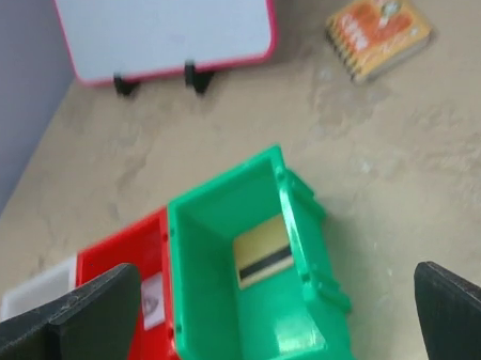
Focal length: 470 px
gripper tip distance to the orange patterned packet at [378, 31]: 38 cm
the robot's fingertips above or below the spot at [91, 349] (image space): above
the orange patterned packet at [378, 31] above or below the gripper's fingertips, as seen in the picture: above
